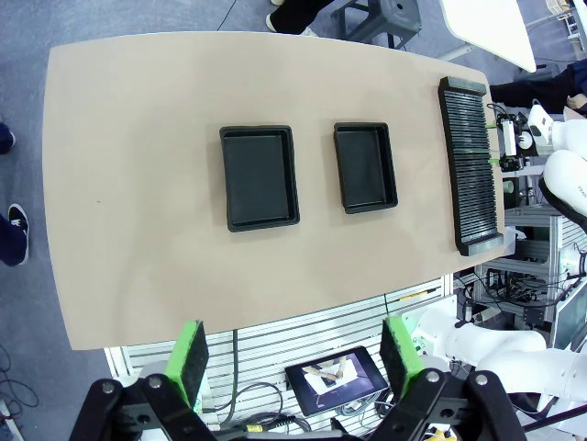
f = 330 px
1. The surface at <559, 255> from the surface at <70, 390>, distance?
Somewhere around 2.59 meters.
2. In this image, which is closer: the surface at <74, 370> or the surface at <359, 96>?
The surface at <359, 96>, by the look of it.
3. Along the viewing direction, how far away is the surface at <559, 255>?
1.32 meters from the camera.
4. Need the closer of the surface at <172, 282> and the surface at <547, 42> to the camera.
It looks like the surface at <172, 282> is nearer.
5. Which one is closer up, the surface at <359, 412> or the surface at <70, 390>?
The surface at <359, 412> is nearer.
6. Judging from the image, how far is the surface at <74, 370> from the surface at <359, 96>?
It's about 1.65 meters.
